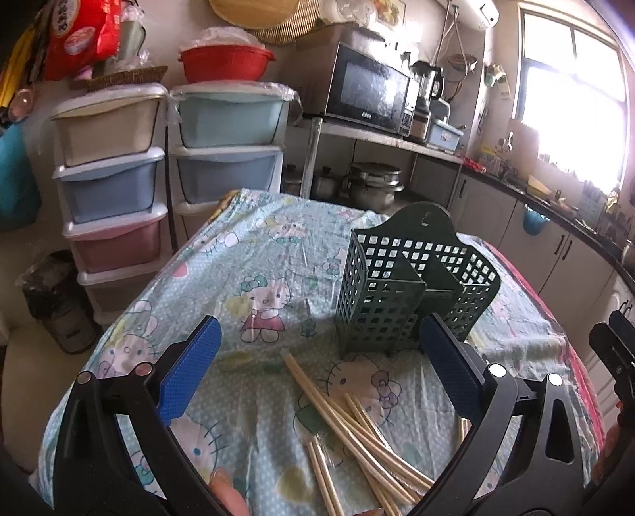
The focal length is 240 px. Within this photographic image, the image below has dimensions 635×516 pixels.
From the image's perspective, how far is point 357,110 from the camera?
715mm

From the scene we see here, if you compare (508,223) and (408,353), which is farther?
(508,223)

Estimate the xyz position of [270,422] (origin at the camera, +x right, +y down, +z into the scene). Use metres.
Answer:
(-0.040, 0.145, 0.172)

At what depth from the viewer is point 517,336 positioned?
293 mm

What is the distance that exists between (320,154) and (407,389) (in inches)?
43.42

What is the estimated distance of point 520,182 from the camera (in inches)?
51.47

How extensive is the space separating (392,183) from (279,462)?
1.012 metres

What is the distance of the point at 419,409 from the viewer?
0.646 ft

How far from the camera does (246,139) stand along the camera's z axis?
60.2 cm

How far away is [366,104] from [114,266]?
0.954 m

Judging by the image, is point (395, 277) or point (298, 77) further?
point (298, 77)

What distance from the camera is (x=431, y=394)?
8.34 inches

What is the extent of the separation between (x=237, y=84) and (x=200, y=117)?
0.406 feet

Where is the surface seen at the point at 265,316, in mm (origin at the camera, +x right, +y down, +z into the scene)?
(-61, 75, 280)

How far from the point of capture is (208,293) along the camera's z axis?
295 millimetres

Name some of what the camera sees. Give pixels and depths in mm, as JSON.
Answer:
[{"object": "green utensil holder", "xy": [380, 297], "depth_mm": 215}, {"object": "chopsticks", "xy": [349, 432], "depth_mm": 168}]

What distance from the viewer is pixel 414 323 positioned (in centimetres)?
24.0

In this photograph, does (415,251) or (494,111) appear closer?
(415,251)
